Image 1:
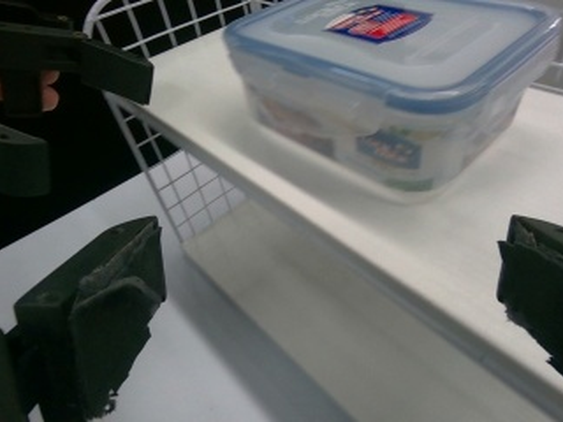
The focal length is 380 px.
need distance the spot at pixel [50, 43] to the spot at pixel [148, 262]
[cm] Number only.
17.1

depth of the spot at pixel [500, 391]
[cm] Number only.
26.4

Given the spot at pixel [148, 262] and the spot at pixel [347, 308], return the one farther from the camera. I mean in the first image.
spot at pixel [347, 308]

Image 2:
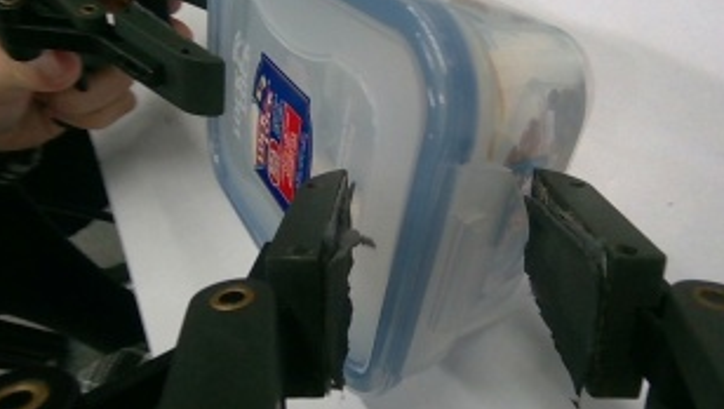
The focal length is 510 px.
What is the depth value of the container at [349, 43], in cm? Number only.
9.9

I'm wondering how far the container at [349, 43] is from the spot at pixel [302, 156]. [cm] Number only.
4.1

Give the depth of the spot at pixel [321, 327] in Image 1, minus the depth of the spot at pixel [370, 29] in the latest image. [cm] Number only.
23.0

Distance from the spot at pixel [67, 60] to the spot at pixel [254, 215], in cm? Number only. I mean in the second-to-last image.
25.7

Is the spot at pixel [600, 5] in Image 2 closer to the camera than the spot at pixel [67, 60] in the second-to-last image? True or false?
true

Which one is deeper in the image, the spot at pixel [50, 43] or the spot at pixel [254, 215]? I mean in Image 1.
spot at pixel [254, 215]

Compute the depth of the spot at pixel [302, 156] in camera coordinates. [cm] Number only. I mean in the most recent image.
13.3

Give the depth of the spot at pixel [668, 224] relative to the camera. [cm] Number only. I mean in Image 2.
13.3

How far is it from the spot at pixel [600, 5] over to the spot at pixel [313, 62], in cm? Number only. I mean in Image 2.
11.9

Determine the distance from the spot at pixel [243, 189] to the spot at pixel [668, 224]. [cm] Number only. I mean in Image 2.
13.2

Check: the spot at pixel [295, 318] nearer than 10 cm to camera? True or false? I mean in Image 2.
true

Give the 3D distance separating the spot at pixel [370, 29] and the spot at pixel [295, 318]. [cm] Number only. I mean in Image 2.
5.3

